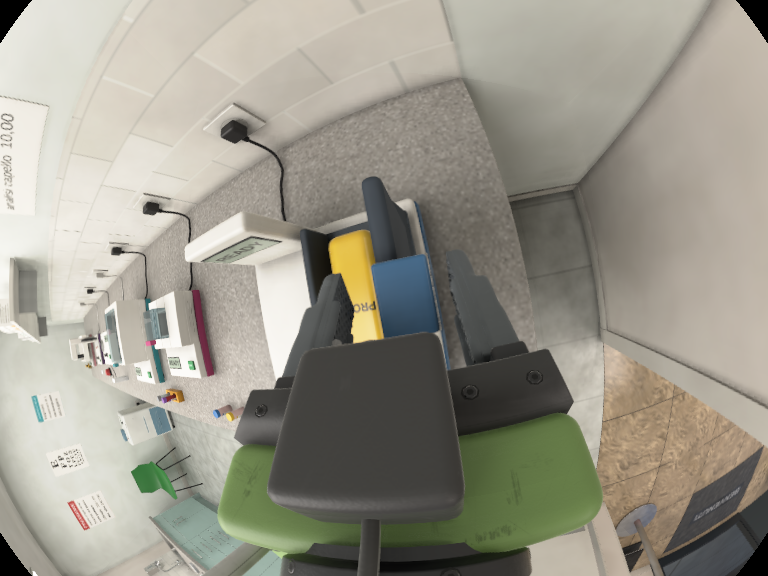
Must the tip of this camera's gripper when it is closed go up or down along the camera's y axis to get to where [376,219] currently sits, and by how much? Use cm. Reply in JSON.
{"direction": "up", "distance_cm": 3.5}

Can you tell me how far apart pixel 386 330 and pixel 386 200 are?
0.249 feet

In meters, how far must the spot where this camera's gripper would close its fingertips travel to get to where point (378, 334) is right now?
0.160

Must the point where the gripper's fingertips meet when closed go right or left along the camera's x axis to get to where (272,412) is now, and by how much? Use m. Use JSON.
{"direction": "left", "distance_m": 0.041}

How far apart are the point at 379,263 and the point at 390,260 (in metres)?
0.012

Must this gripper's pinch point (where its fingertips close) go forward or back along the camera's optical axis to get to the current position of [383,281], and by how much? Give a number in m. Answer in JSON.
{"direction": "back", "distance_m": 0.020}

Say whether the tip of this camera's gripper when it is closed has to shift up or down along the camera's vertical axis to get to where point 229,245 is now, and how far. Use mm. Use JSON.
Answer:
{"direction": "up", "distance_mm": 49}

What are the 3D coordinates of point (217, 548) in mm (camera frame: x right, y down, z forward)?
(-1671, 2614, 1475)

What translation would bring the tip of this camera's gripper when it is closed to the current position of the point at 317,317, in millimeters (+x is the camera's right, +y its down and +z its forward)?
(-38, 17, -36)

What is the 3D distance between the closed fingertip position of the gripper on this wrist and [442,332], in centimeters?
22.7

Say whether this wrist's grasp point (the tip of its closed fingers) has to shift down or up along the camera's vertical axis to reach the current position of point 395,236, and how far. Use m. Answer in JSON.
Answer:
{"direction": "up", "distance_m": 0.028}

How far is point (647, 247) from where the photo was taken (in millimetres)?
552

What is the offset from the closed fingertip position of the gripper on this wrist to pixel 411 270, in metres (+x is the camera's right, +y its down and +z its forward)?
(0.006, -0.005, -0.023)

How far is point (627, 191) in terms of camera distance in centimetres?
59.1

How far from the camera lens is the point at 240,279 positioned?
535mm

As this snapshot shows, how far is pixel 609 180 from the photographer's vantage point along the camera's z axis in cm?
68.6

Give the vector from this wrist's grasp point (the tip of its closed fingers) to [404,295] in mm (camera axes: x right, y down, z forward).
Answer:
(2, 7, -22)

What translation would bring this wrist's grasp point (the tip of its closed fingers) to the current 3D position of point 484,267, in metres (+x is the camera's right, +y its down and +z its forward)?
(0.133, -0.025, 0.208)

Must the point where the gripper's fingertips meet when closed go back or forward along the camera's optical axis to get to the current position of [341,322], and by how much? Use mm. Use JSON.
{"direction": "back", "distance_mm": 21}

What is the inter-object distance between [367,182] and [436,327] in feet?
0.298
